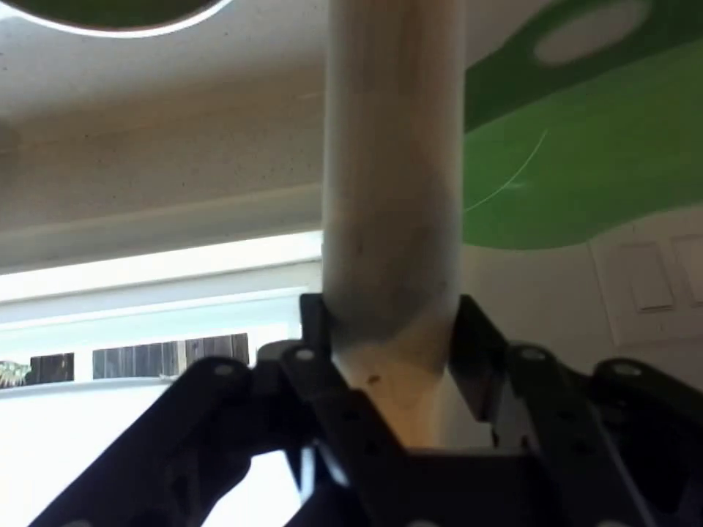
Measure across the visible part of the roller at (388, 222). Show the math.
Real span ≈ 3.7 cm
Opposite edges: (322, 221), (461, 224)
Apparent span = √((461 − 322)² + (224 − 221)²) = 139 px
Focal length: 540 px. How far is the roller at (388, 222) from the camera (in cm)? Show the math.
Distance from the camera = focal length × real span / apparent span = 540 × 3.7 / 139 = 14.4 cm
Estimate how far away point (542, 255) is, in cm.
52.8
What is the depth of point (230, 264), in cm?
61.8
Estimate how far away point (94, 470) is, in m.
0.089
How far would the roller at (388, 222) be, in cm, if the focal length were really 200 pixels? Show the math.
Distance from the camera = focal length × real span / apparent span = 200 × 3.7 / 139 = 5.3 cm
